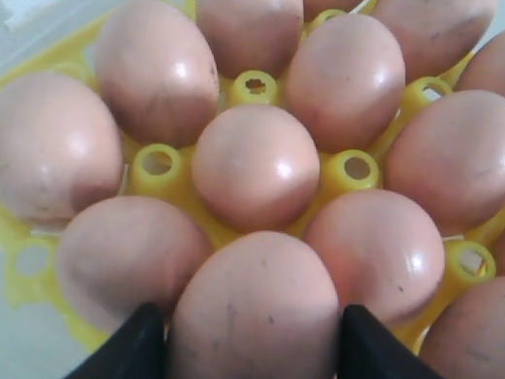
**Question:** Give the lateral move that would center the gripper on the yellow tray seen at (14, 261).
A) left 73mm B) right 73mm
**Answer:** A

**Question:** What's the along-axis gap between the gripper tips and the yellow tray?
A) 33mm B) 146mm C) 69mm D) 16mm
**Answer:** A

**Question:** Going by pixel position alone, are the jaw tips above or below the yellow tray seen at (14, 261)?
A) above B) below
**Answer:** B

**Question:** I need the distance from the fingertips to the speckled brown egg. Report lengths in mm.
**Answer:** 22mm

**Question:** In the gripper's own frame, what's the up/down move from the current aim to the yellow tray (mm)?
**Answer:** up 6mm

